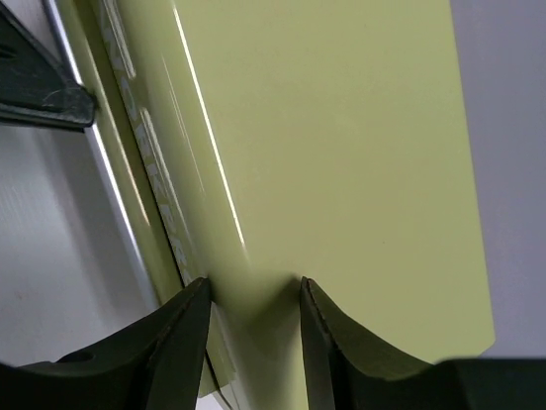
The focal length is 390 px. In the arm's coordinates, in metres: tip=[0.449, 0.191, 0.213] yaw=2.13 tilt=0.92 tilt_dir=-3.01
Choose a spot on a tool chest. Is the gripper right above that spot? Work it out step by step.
Tool chest: at (330, 149)
Going straight down, the gripper lands at: (254, 286)
Error right in the picture: about 0.026 m
Error up in the picture: about 0.052 m
Picture right, in the arm's axes = (cos(yaw), sin(yaw)) = (cos(2.13), sin(2.13)) = (-0.531, 0.848)
Picture up, in the arm's axes = (-sin(yaw), cos(yaw)) = (-0.848, -0.531)
Move = error right * picture right + error up * picture up = 0.026 * (-0.531, 0.848) + 0.052 * (-0.848, -0.531) = (-0.058, -0.006) m
Goal = tip + move = (0.449, 0.191) + (-0.058, -0.006) = (0.391, 0.185) m
Length of the move = sqrt((-0.058)^2 + (-0.006)^2) = 0.058 m
Lined up (within 0.02 m)? 0.058 >= 0.02, so no
